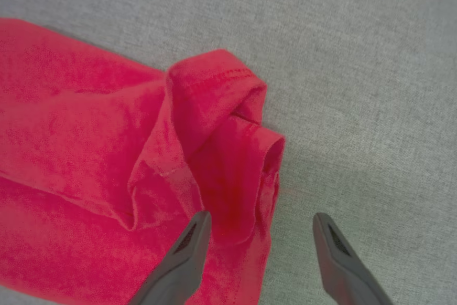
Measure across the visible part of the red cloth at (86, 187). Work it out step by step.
Real size ≈ 13.8 cm
Opposite edges: (67, 304), (108, 52)
Size in pixels = √((108 − 67)² + (304 − 52)²) = 255 px
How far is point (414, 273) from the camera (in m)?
0.157
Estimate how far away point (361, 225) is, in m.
0.156
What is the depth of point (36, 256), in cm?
13.3
